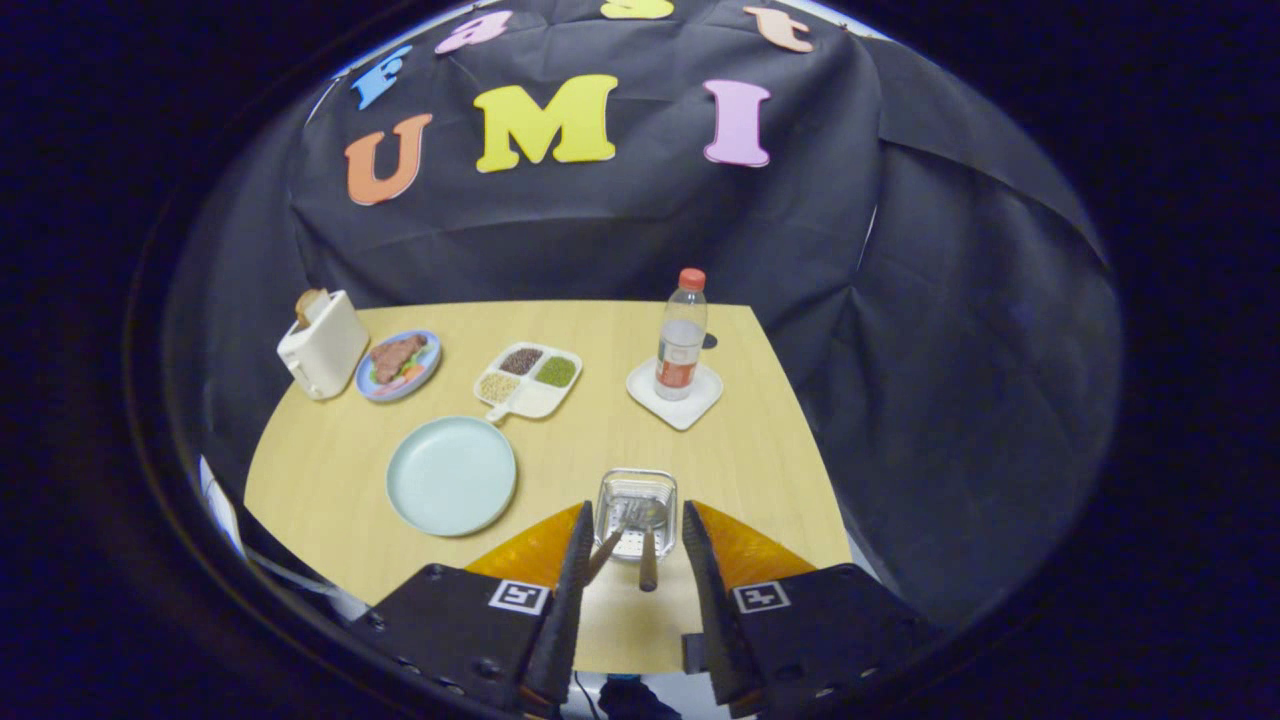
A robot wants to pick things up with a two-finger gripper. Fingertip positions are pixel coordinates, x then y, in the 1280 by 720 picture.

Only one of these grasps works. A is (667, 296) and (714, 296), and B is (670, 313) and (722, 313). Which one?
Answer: A

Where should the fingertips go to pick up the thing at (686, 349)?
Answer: [[660, 288], [717, 302]]

